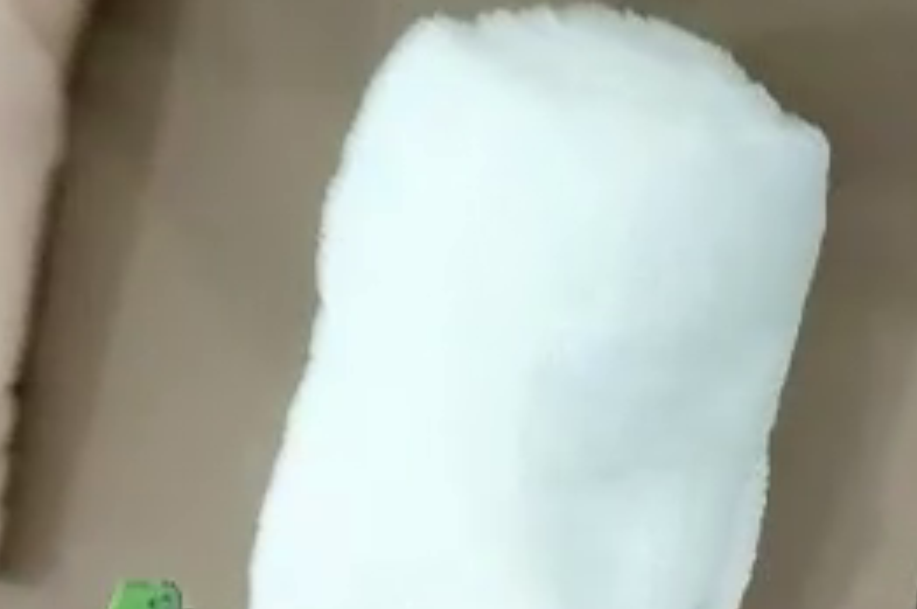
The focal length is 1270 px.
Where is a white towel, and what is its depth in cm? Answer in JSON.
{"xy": [568, 243], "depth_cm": 18.3}
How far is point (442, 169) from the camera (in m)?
0.187
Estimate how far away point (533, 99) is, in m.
0.183
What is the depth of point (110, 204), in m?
0.318
